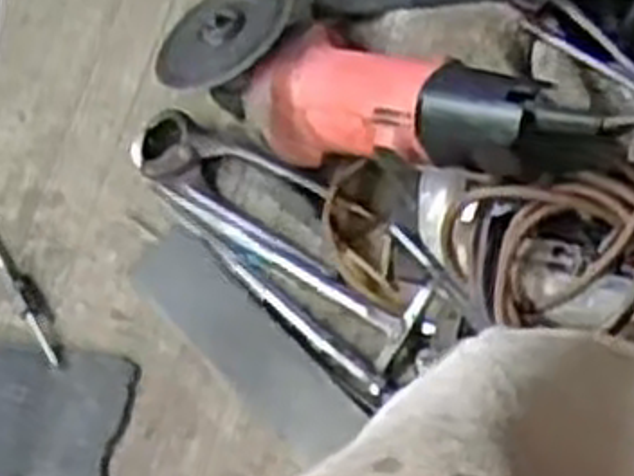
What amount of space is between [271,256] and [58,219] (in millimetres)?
130

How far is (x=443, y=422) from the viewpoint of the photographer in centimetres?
37.2

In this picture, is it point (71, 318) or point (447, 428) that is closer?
point (447, 428)

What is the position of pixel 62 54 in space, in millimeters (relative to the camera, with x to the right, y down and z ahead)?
(-157, -112, 851)

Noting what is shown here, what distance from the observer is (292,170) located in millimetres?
800

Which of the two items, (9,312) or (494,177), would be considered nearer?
(494,177)

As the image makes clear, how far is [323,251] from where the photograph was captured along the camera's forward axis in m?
0.78

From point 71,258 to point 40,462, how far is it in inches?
4.95

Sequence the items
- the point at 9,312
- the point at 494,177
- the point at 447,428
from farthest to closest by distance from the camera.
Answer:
the point at 9,312 → the point at 494,177 → the point at 447,428

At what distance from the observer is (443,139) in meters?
0.69

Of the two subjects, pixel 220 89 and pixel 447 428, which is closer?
pixel 447 428

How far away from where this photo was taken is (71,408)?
0.76 meters

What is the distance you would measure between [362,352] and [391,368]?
0.02m

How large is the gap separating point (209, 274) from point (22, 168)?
0.447 feet

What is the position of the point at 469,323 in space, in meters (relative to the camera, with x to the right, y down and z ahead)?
(0.083, 0.047, 0.747)

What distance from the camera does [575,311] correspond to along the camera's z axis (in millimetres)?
713

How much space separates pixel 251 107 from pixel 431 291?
0.14 m

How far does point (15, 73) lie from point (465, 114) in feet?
1.04

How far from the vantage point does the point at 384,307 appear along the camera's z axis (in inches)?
30.07

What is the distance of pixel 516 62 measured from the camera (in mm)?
752

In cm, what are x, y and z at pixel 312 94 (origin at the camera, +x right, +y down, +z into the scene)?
(-0.3, -7.5, 73.1)

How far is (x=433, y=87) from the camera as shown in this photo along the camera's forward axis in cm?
69.7

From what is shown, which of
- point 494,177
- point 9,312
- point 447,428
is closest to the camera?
point 447,428
